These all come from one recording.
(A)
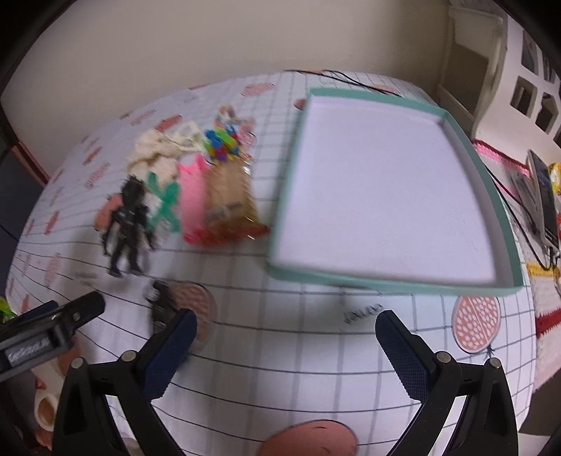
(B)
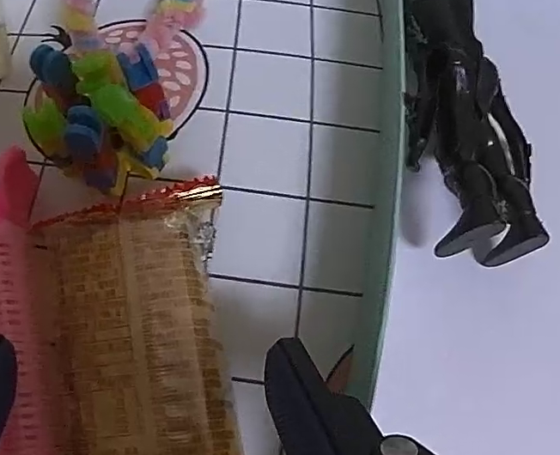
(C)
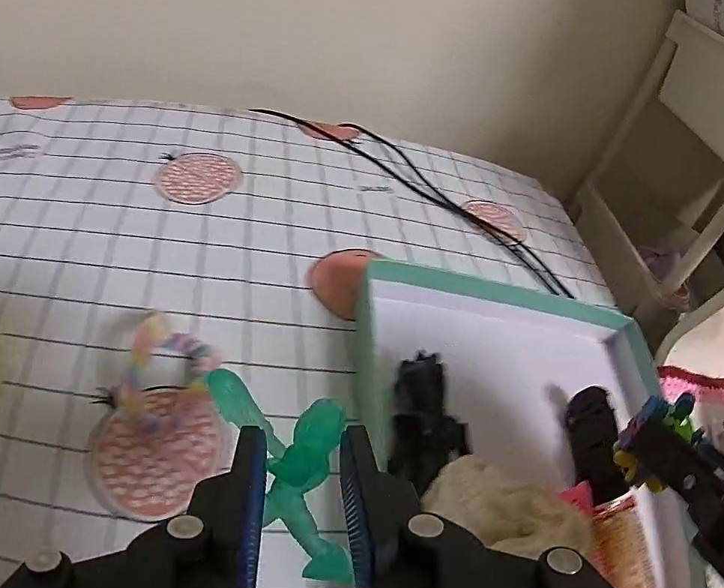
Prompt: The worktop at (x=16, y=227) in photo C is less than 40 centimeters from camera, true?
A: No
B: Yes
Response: B

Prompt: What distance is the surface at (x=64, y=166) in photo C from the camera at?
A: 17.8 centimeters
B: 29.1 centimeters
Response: B

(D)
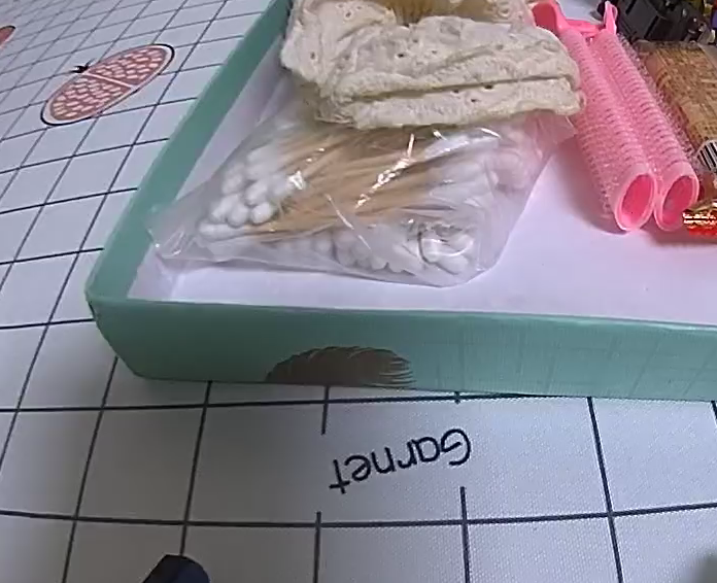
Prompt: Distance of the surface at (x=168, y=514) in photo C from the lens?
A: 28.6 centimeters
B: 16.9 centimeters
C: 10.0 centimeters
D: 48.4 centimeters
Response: B

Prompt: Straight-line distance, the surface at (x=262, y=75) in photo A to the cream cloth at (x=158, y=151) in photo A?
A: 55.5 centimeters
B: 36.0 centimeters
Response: B

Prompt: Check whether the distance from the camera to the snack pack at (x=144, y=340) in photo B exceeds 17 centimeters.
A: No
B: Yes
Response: A

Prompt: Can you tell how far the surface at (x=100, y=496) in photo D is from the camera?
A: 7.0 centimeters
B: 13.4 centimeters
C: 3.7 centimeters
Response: B

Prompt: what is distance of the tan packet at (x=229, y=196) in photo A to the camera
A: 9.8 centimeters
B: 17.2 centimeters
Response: B

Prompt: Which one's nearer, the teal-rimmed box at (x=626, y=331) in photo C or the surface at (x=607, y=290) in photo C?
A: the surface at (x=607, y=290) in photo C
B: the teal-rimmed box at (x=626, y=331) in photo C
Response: B

